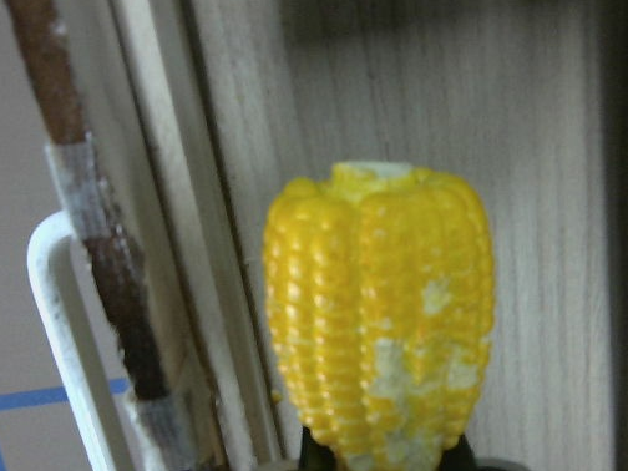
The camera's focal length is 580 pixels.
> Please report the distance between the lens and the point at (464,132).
That's 0.189 m.
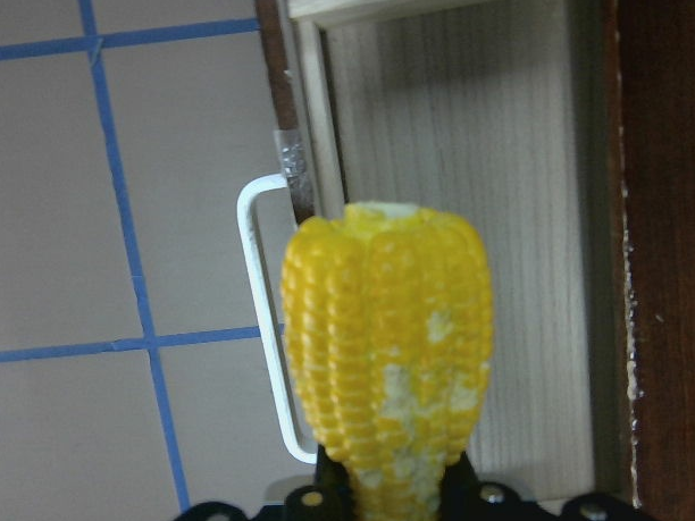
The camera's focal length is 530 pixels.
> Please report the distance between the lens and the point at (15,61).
That's 0.398 m.
